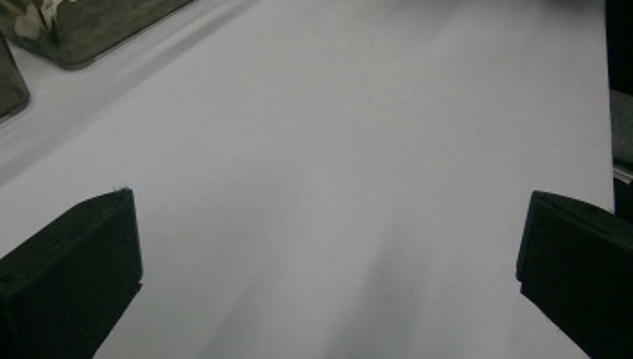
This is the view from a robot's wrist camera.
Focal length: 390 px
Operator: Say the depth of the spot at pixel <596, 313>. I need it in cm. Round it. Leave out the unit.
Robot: 7
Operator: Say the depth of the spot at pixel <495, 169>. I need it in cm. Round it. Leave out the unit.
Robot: 20
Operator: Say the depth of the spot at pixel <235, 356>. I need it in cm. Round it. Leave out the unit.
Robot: 12
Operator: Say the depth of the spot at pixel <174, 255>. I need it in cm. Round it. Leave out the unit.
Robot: 14
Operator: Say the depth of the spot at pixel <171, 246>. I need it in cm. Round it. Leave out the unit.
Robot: 14
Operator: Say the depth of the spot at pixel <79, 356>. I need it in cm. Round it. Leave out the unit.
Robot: 6
